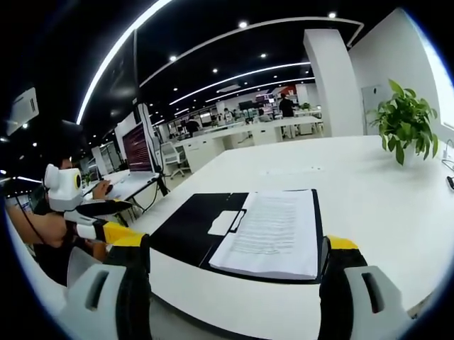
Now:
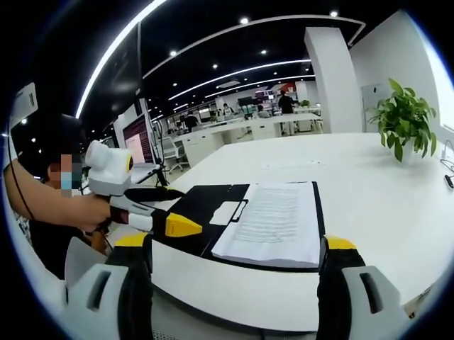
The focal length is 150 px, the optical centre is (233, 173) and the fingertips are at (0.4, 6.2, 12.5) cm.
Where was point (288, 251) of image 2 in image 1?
[285, 263]
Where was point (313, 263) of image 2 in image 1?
[310, 276]
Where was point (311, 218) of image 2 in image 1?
[309, 228]
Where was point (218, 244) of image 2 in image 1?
[215, 255]
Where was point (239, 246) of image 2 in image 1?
[236, 257]
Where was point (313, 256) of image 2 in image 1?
[309, 270]
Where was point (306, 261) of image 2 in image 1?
[303, 274]
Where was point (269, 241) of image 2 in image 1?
[266, 253]
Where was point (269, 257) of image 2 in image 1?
[266, 269]
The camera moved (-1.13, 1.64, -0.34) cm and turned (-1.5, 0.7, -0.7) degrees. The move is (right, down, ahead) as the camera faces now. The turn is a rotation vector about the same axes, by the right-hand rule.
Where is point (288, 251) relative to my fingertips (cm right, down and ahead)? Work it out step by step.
Same point in image 1: (285, 263)
Lens distortion: too large to triangulate
Estimated depth ≈ 23.7 cm
Right of the camera ≈ 10.2 cm
Down from the camera ≈ 14.4 cm
Offset = (right, down, depth) - fingertips = (10.2, 14.4, 23.7) - (0.4, 6.2, 12.5) = (9.8, 8.2, 11.2) cm
If I closed now, would that point be between the fingertips? no
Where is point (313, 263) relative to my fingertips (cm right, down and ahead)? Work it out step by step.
Same point in image 1: (310, 276)
Lens distortion: too large to triangulate
Estimated depth ≈ 19.5 cm
Right of the camera ≈ 13.7 cm
Down from the camera ≈ 15.5 cm
Offset = (right, down, depth) - fingertips = (13.7, 15.5, 19.5) - (0.4, 6.2, 12.5) = (13.3, 9.3, 7.0) cm
If I closed now, would that point be between the fingertips? no
